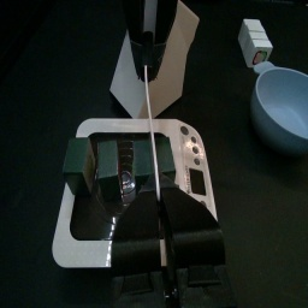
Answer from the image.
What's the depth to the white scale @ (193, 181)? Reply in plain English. The camera sees the white scale @ (193, 181) at a depth of 217 millimeters.
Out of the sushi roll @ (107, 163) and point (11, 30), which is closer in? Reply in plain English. Checking the sushi roll @ (107, 163) against point (11, 30), the one with less depth is the sushi roll @ (107, 163).
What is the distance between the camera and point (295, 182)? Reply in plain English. The picture puts point (295, 182) at a depth of 257 millimeters.
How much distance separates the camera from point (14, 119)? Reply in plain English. Point (14, 119) is at a depth of 289 millimeters.
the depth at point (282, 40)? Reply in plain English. Seen from the camera, point (282, 40) lies at a depth of 426 millimeters.
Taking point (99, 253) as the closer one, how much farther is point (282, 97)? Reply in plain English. Taking point (99, 253) as the reference, point (282, 97) is farther away by 136 millimeters.
